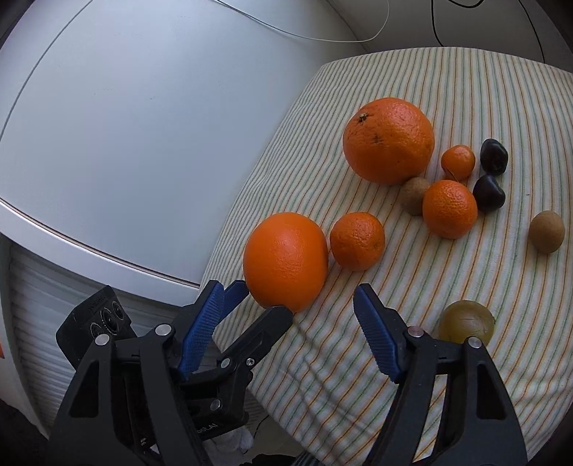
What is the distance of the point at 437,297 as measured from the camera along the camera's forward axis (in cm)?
11.2

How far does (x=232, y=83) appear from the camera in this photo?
264mm

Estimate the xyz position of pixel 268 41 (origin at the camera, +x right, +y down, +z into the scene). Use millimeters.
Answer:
(-28, -306, 264)

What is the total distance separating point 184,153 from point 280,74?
0.199 metres

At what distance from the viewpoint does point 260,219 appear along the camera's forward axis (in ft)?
0.881

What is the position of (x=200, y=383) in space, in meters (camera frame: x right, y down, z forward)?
(-0.049, 0.085, 0.100)

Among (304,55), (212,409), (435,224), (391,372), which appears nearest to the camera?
(391,372)

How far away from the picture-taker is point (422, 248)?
0.131 m

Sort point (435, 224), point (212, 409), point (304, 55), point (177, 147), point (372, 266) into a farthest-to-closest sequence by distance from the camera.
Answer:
1. point (304, 55)
2. point (177, 147)
3. point (372, 266)
4. point (435, 224)
5. point (212, 409)

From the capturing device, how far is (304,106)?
0.976 feet

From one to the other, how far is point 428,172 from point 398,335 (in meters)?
0.132

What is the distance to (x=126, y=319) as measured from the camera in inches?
5.83

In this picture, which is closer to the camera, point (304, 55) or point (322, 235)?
point (322, 235)

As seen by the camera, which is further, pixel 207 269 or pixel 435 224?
pixel 207 269

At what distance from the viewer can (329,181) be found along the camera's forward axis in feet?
0.703

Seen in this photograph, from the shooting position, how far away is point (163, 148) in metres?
0.243

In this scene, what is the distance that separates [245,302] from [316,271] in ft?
0.364

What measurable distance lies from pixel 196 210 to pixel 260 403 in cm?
25.6

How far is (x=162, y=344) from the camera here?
6.3cm

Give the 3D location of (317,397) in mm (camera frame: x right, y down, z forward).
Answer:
(23, 123, 135)

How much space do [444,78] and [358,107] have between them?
110mm

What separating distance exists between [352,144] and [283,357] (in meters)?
0.178

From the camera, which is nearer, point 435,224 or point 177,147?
point 435,224
